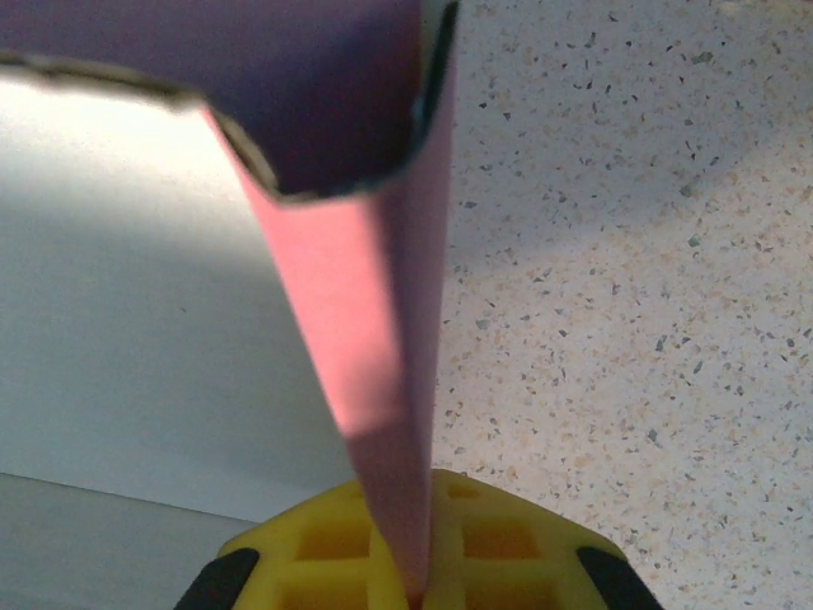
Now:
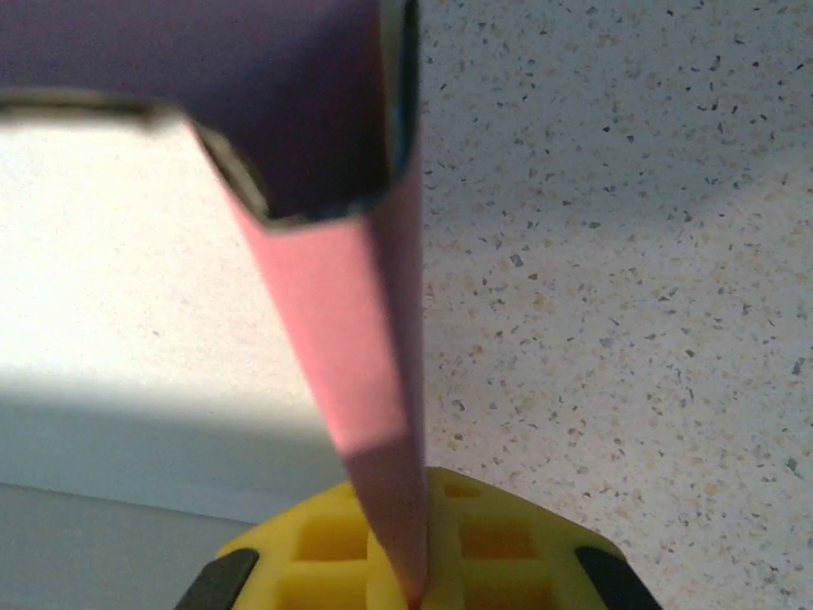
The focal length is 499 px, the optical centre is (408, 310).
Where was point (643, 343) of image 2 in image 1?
[518, 324]
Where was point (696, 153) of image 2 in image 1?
[571, 132]
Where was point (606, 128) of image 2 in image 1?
[483, 104]
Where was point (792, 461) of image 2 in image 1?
[653, 433]
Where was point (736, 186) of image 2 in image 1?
[608, 166]
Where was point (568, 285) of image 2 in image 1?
[444, 266]
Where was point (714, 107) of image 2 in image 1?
[589, 85]
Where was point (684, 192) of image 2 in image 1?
[559, 172]
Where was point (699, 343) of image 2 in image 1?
[571, 323]
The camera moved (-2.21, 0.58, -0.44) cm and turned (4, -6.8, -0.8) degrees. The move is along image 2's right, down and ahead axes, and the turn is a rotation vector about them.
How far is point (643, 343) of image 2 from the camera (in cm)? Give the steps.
Same point in image 1: (518, 324)
Lens distortion: small
Without the rotation = (518, 324) rotated by (-4, 6.8, 0.8) degrees = (582, 362)
Disparity in x = 582 - 643 = -61 px
Pixels from centre = 582 - 408 = 174 px
Depth = (focal length · move right - pixels from centre · move ahead) / disparity = (499 · (-2.21) - 174 · (-0.44)) / (-61) = (-1102.79 - (-76.56)) / (-61) = -1026.23 / (-61) = 16.8 cm
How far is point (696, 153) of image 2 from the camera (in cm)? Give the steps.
Same point in image 1: (571, 132)
Lens distortion: small
Without the rotation = (571, 132) rotated by (-4, 6.8, 0.8) degrees = (637, 166)
Disparity in x = 637 - 696 = -59 px
Pixels from centre = 637 - 408 = 229 px
Depth = (focal length · move right - pixels from centre · move ahead) / disparity = (499 · (-2.21) - 229 · (-0.44)) / (-59) = (-1102.79 - (-100.76)) / (-59) = -1002.03 / (-59) = 17.0 cm
